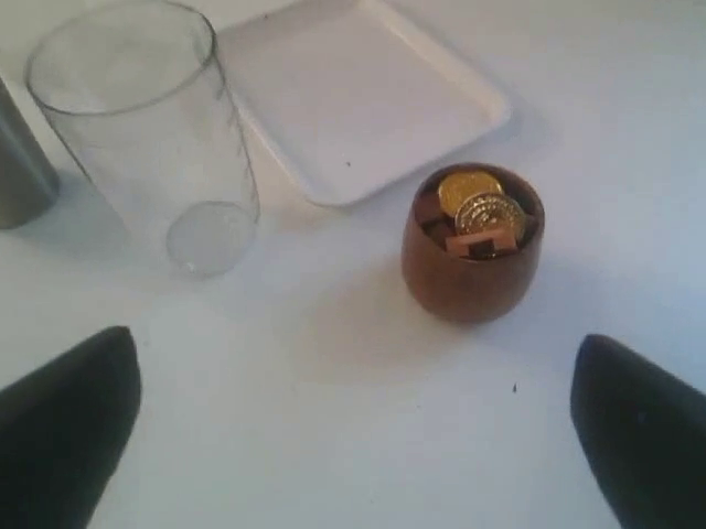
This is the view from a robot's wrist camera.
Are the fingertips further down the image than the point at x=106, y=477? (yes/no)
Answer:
No.
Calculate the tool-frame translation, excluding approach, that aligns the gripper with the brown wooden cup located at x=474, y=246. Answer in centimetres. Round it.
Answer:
Right by 6 centimetres, then down by 2 centimetres.
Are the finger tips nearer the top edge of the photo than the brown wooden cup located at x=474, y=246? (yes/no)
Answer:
No.
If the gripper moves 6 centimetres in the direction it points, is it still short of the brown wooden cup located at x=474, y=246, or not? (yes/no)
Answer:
Yes.
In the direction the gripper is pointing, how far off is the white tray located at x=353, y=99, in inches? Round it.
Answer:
Around 14 inches.
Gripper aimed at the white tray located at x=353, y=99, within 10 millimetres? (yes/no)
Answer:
No.
